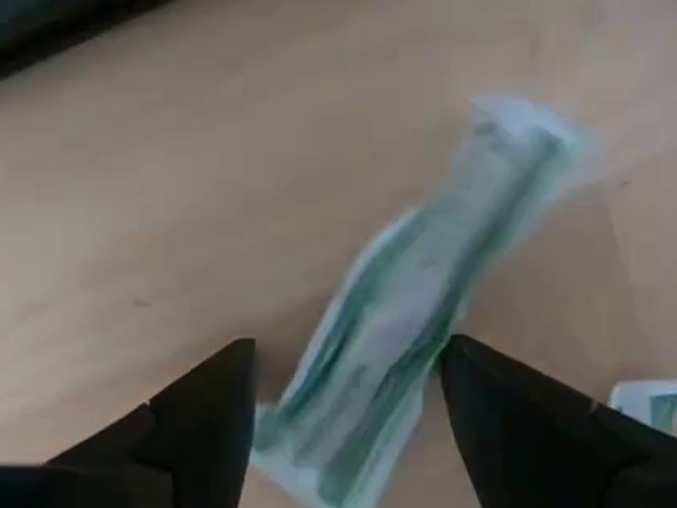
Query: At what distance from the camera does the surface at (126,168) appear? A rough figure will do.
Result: 4 inches
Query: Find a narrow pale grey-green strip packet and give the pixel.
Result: (427,323)
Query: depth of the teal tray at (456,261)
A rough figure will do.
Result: I don't see the teal tray anywhere in the frame.
